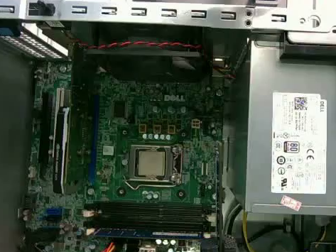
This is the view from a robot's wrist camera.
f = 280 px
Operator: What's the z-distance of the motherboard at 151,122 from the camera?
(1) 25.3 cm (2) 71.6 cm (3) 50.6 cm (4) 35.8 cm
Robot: 4
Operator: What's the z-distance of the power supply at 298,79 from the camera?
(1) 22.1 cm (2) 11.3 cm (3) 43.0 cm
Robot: 1
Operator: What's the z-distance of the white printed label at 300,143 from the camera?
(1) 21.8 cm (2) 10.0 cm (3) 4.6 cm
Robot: 1
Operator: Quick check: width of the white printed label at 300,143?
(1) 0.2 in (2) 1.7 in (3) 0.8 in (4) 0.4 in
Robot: 2
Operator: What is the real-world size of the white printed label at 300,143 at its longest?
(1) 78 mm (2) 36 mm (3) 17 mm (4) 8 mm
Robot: 1
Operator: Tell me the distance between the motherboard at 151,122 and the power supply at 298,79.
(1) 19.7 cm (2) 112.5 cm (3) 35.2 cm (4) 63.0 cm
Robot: 1
